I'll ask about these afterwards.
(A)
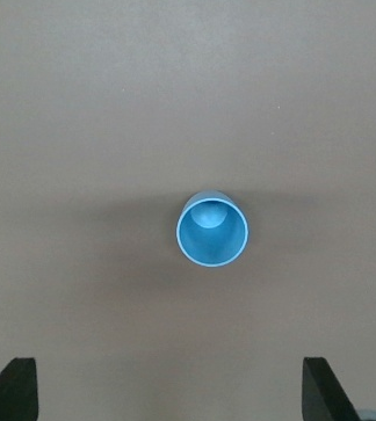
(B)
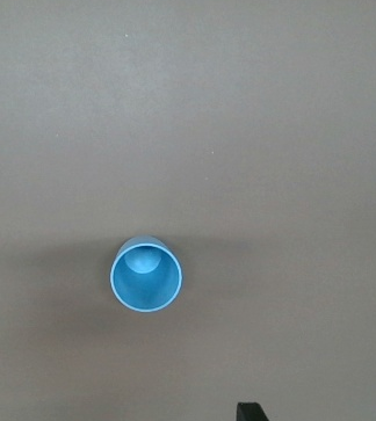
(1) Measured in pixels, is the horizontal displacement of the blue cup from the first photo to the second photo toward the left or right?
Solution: left
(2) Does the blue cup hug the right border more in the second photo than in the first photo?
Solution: no
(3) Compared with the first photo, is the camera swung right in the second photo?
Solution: yes
